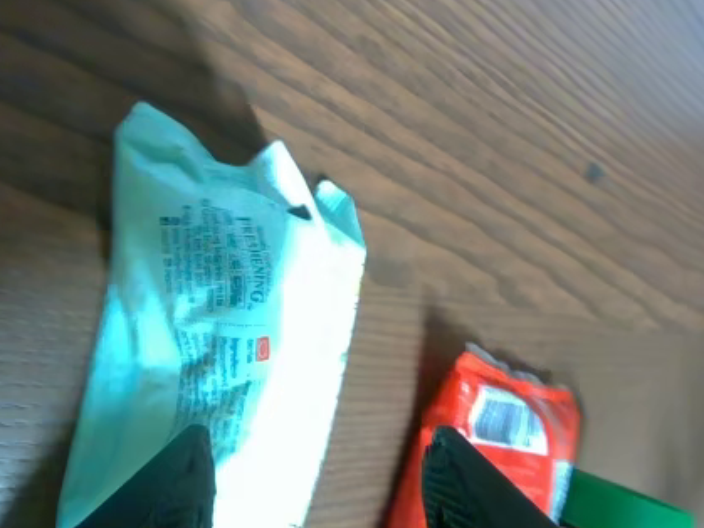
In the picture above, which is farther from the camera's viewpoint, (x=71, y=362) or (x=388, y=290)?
(x=388, y=290)

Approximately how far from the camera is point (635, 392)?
0.371 m

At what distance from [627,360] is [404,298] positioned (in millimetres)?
221

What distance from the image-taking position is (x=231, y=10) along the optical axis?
14.7 centimetres

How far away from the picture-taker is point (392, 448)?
211 millimetres

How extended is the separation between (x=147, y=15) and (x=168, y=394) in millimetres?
92

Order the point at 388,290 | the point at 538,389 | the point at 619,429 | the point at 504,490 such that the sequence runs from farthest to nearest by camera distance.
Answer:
the point at 619,429 → the point at 538,389 → the point at 388,290 → the point at 504,490

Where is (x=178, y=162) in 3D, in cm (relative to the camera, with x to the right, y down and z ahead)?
(-3.8, -2.2, 11.8)

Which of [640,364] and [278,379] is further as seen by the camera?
[640,364]

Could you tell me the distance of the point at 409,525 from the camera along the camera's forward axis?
8.02 inches

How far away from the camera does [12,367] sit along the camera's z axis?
119mm

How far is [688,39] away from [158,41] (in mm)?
371

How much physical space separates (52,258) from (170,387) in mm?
41

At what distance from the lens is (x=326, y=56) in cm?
17.1

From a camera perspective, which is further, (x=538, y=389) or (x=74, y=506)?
(x=538, y=389)

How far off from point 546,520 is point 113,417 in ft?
0.339

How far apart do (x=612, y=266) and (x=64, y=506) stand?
0.303m

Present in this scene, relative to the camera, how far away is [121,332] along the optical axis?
0.128 m

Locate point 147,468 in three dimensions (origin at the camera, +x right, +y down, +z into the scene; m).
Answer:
(-0.029, 0.029, 0.074)

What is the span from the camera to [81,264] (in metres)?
0.127

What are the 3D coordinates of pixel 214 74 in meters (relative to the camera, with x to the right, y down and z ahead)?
(-0.038, -0.051, 0.146)

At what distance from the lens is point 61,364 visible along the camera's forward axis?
12.6 cm

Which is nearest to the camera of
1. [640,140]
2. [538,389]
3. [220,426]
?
[220,426]
